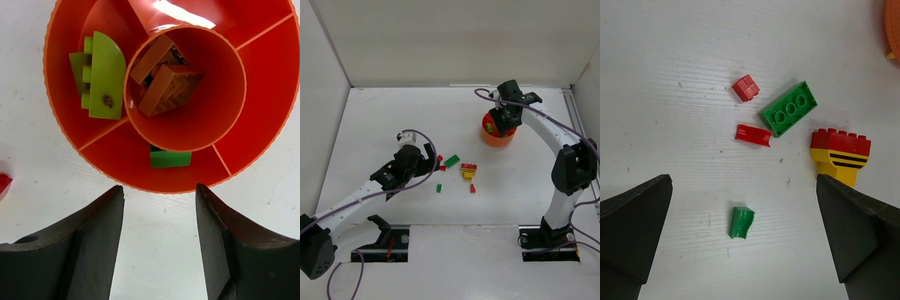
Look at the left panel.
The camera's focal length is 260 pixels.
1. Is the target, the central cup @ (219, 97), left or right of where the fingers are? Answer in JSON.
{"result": "right"}
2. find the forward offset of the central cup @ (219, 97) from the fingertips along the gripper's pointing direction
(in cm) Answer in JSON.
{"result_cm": 4.9}
